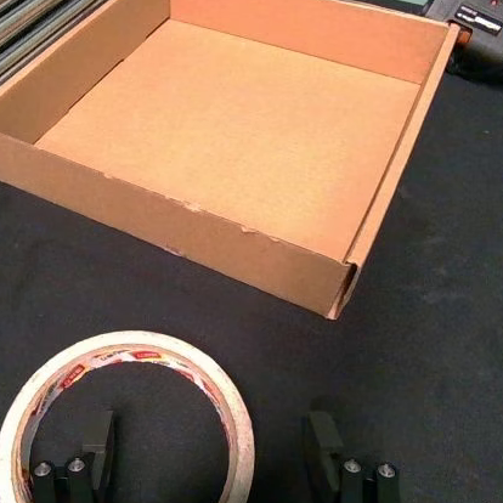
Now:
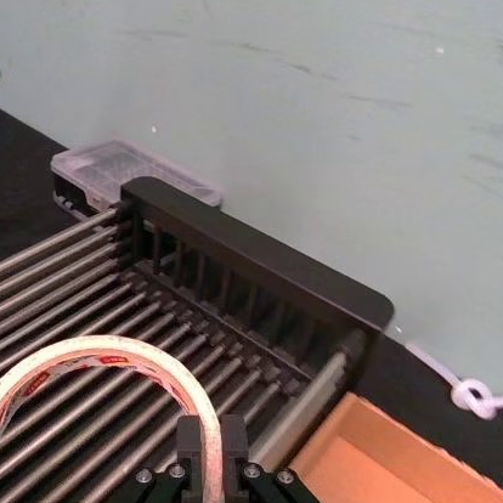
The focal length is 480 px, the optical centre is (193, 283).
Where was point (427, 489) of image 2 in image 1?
[238, 25]
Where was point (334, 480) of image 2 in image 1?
[165, 40]
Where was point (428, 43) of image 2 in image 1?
out of view
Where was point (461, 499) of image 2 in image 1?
[260, 17]
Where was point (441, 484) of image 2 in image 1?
[245, 11]
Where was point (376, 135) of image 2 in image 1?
out of view
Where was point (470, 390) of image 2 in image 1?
out of view
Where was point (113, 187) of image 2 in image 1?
out of view
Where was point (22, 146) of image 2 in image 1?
out of view
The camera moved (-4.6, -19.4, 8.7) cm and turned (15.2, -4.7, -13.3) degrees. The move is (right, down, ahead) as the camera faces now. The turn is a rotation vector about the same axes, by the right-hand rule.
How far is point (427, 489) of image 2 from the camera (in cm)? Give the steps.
Match in image 1: (238, 25)
Lens distortion: small
With the camera's turn undone = (238, 25) rotated by (-15.2, 4.7, 13.3) degrees = (312, 188)
Shift in y = 188 − 489 = -301 px
Pixels from centre = 188 − 283 = -95 px
Depth = (focal length × move down − pixels from centre × move ahead) ÷ shift = (480 × (-19.4) − (-95) × 8.7) ÷ (-301) = (-9312 − (-826.5)) ÷ (-301) = -8485.5 ÷ (-301) = 28.2 cm
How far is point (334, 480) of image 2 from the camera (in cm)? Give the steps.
Match in image 1: (165, 40)
Lens distortion: small
With the camera's turn undone = (165, 40) rotated by (-15.2, 4.7, 13.3) degrees = (243, 187)
Shift in y = 187 − 480 = -293 px
Pixels from centre = 187 − 283 = -96 px
Depth = (focal length × move down − pixels from centre × move ahead) ÷ shift = (480 × (-19.4) − (-96) × 8.7) ÷ (-293) = (-9312 − (-835.2)) ÷ (-293) = -8476.8 ÷ (-293) = 28.9 cm
